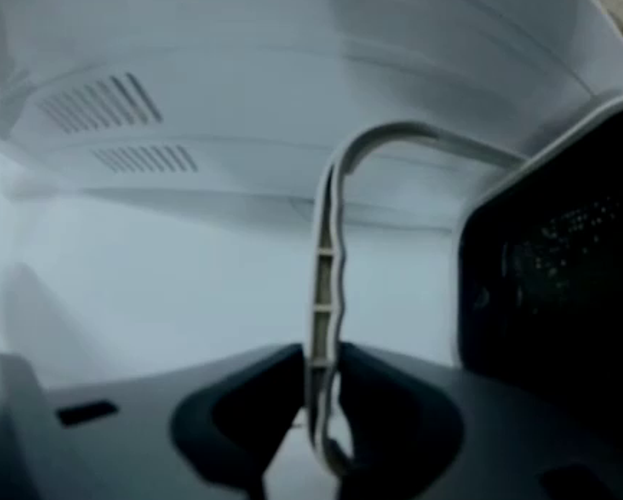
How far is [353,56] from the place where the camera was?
0.078 meters

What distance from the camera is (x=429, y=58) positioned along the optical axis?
70 millimetres

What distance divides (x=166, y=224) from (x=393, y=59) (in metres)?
0.303

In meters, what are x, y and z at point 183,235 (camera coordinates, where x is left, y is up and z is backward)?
(0.166, 0.018, -0.259)

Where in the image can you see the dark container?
[600, 294]

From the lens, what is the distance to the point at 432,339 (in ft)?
0.811

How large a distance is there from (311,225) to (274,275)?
7.6cm

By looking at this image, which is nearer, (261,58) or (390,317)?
(261,58)

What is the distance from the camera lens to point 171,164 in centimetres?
19.6

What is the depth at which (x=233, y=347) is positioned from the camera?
0.237m

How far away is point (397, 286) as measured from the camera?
255 mm

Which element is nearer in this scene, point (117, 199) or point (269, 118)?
point (269, 118)

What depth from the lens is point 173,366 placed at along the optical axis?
0.227 meters

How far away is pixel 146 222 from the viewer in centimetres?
25.9

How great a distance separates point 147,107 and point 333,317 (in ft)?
0.595

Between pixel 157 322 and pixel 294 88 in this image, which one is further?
pixel 157 322

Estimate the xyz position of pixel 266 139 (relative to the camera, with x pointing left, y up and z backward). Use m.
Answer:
(0.033, 0.082, -0.149)

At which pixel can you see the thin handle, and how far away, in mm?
[323,309], 99 mm

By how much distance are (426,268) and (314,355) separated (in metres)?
0.219
